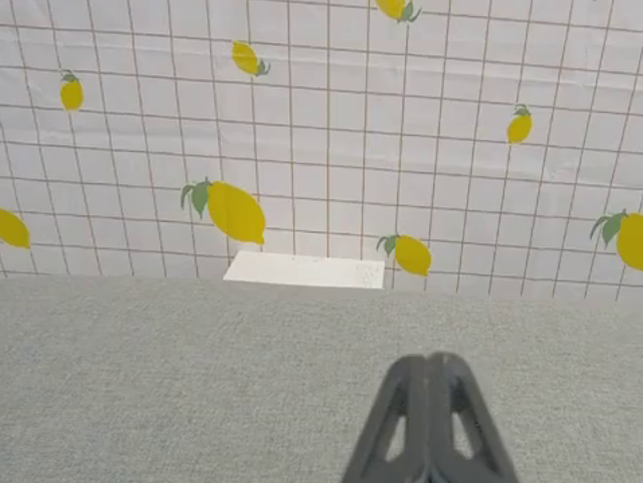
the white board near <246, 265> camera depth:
95.7 cm
